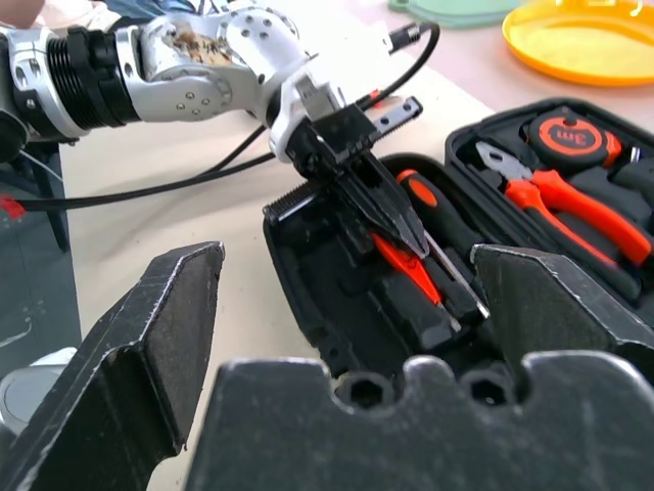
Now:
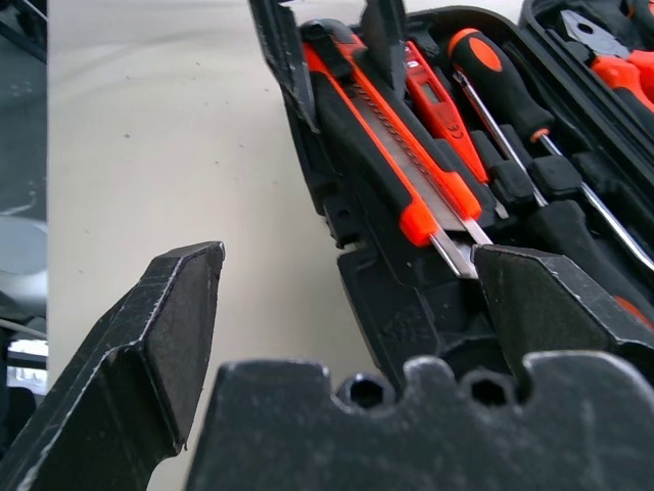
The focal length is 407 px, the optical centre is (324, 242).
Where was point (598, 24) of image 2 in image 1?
[505, 150]
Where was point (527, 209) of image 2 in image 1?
[475, 319]
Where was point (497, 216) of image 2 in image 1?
[452, 329]
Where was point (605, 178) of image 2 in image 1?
hidden
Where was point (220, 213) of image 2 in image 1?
[232, 356]
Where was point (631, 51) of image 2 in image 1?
[533, 171]
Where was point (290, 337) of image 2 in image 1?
hidden
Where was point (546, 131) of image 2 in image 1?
hidden
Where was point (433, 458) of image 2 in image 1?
on the gripper
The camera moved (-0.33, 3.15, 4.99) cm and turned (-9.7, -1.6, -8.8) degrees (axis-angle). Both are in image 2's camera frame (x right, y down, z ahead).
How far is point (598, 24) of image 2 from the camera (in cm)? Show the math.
Same point in image 1: (505, 150)
Lens distortion: small
Without the rotation = (505, 150) rotated by (9.7, 1.6, 8.8) degrees = (546, 105)
Parallax in y = 105 - 24 = 81 px
Pixels from centre = 105 - 242 = -137 px
Depth = (focal length * move down - pixels from centre * move ahead) / parallax = (407 * 3.15 - (-137) * 4.99) / 81 = (1282.05 - (-683.63)) / 81 = 1965.68 / 81 = 24.3 cm
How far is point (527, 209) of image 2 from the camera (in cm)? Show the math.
Same point in image 1: (475, 319)
Lens distortion: small
Without the rotation = (475, 319) rotated by (9.7, 1.6, 8.8) degrees = (476, 273)
Parallax in y = 273 - 209 = 64 px
Pixels from centre = 273 - 242 = 31 px
Depth = (focal length * move down - pixels from centre * move ahead) / parallax = (407 * 3.15 - 31 * 4.99) / 64 = (1282.05 - 154.69) / 64 = 1127.36 / 64 = 17.6 cm
